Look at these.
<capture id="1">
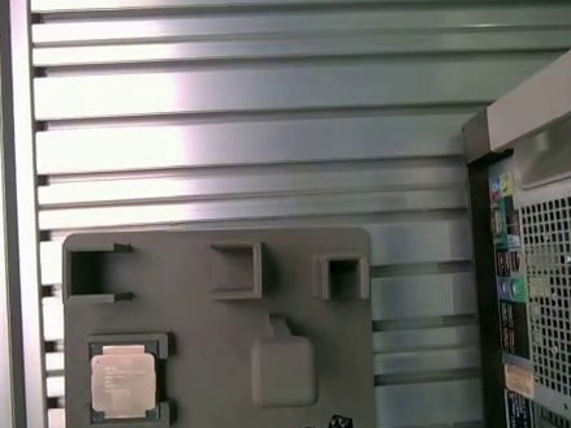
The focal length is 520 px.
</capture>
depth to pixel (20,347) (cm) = 36.4
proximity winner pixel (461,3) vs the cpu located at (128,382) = cpu located at (128,382)
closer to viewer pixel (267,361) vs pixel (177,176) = pixel (267,361)
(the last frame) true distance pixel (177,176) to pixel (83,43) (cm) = 12.0
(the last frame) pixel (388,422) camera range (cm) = 36.6
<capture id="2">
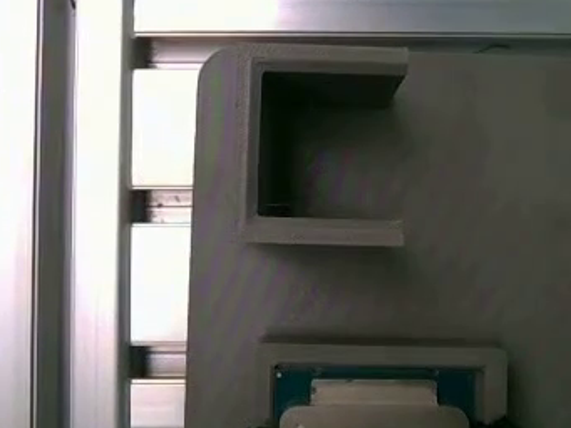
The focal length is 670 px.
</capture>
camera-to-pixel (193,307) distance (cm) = 16.7
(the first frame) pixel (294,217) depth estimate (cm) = 37.9
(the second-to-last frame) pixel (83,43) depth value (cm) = 38.5
